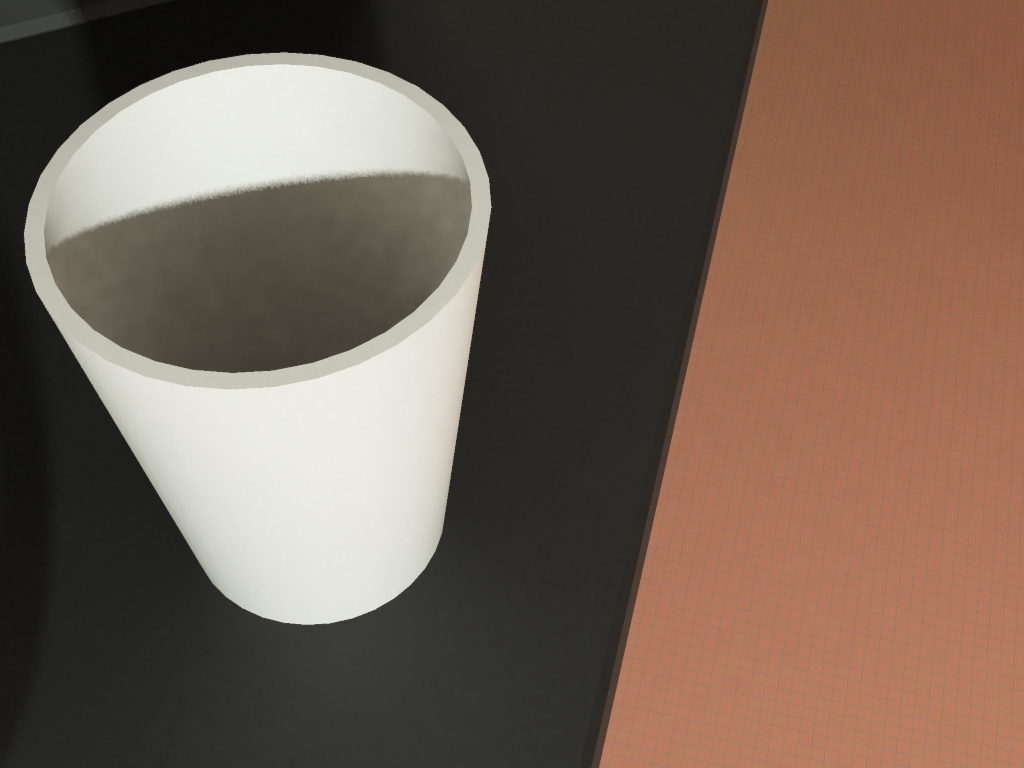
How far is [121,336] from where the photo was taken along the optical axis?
10.57 inches

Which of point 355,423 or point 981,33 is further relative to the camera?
point 981,33

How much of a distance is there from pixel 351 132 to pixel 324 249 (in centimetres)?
2.9

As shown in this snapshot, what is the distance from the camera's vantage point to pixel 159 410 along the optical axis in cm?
22.9

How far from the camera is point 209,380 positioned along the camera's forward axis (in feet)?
0.721

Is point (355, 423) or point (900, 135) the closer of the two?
point (355, 423)

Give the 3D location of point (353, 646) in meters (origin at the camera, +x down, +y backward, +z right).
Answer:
(0.050, -0.292, -0.030)

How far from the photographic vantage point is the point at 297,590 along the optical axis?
28.1 cm

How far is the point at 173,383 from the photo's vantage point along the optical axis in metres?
0.220

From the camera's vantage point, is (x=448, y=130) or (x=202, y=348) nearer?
(x=448, y=130)

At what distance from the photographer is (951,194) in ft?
4.223

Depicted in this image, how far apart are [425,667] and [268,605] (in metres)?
0.032

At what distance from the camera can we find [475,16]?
40.4 cm

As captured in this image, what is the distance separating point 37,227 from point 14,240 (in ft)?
0.412

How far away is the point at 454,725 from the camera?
28.2 centimetres

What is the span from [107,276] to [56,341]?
8.2cm

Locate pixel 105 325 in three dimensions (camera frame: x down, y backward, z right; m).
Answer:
(-0.010, -0.261, -0.069)

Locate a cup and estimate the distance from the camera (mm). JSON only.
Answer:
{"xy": [271, 275], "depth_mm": 293}
